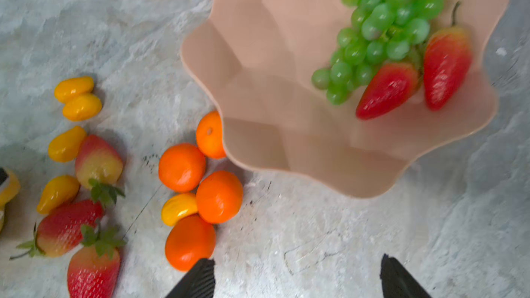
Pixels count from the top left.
Question: Turned upside down, would this picture show the strawberries at [93, 280] on the gripper's left?
Answer: No.

Question: Turn the picture a quarter turn counterclockwise: would the grapes at [388, 4] be above or below the strawberries at [93, 280]?
Answer: Above.

Question: Suppose the tangerines at [219, 196] stays put and the grapes at [388, 4] gets nudged toward it. Seen from the camera, does the grapes at [388, 4] slide left or right?
Answer: Left.

